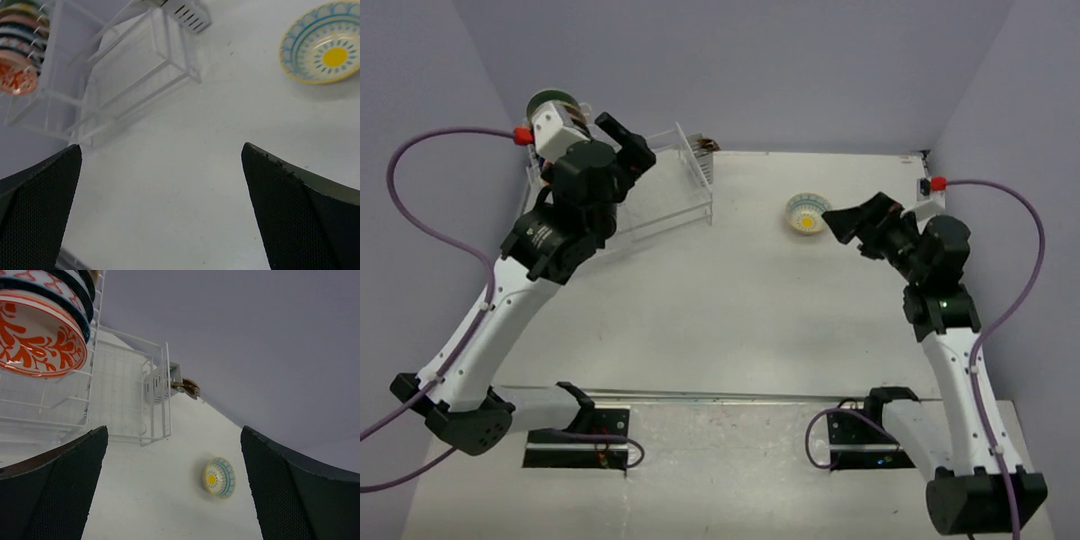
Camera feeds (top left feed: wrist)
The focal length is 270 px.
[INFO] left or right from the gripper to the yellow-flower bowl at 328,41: Right.
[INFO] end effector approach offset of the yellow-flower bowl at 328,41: 24.2 cm.
